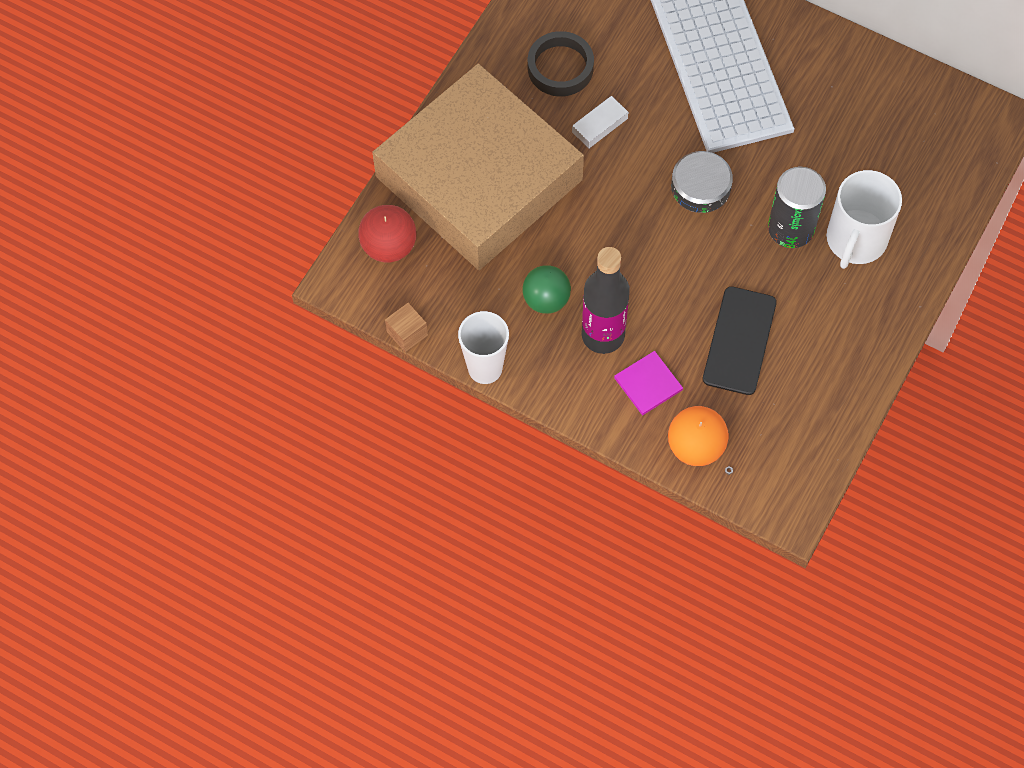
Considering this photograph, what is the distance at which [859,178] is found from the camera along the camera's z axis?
272.1 cm

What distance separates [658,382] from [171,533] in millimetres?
1178

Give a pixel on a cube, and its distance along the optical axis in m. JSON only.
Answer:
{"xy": [406, 327], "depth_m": 2.698}

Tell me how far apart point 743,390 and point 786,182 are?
288mm

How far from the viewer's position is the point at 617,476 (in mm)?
3553

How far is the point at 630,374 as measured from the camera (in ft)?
8.867

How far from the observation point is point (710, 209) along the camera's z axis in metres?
2.799

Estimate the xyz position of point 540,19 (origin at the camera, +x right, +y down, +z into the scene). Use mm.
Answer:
(42, -541, 2942)

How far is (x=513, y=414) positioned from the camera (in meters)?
2.709

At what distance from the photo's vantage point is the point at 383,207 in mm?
2741

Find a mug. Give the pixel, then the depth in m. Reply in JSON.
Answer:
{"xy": [863, 217], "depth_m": 2.800}

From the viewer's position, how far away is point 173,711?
338.8cm

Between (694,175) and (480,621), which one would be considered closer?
(694,175)

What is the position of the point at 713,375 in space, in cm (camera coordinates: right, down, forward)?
(27.4, -1.2, 270.1)

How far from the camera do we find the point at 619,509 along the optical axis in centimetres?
352.8

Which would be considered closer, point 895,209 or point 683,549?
point 895,209

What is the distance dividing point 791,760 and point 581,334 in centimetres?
100.4

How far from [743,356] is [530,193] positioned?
1.212ft

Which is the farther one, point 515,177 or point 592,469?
point 592,469
